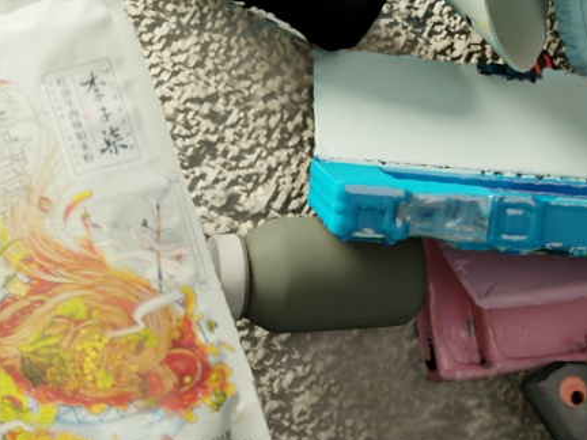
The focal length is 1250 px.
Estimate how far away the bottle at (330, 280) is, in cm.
64.9
